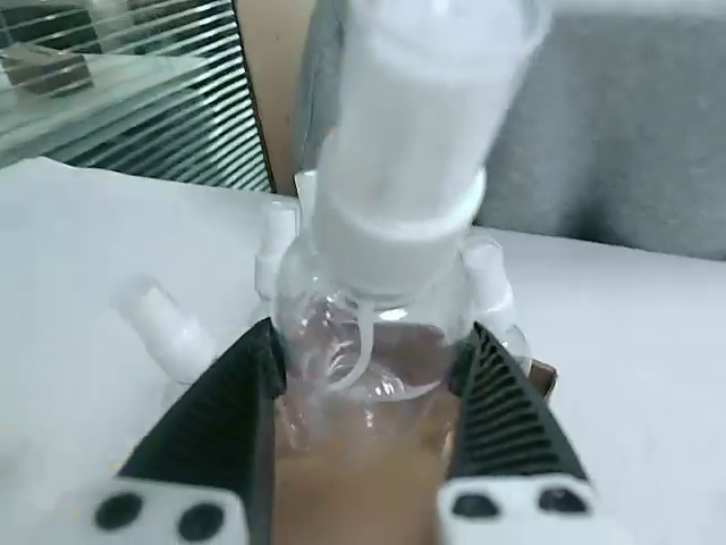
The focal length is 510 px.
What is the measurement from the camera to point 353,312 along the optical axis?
116 mm

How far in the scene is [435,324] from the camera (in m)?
0.120

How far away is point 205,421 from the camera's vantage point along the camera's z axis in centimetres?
9.6

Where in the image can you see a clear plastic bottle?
[374, 368]

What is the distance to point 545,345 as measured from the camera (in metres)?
0.371

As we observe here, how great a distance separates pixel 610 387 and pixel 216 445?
0.309 meters

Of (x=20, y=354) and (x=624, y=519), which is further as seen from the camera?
(x=20, y=354)

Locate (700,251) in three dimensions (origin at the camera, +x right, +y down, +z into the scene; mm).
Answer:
(270, -18, 424)

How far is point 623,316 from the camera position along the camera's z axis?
39.1 cm

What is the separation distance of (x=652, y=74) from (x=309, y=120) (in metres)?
0.282

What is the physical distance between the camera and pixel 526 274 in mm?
439

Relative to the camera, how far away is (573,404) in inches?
12.78

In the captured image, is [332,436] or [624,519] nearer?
[332,436]

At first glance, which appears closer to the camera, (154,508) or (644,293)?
(154,508)

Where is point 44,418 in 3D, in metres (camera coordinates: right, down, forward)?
(-0.215, 0.095, 0.335)

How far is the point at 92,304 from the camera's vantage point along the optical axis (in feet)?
1.420

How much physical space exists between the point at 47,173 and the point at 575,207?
63.5 cm

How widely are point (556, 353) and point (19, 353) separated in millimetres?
397
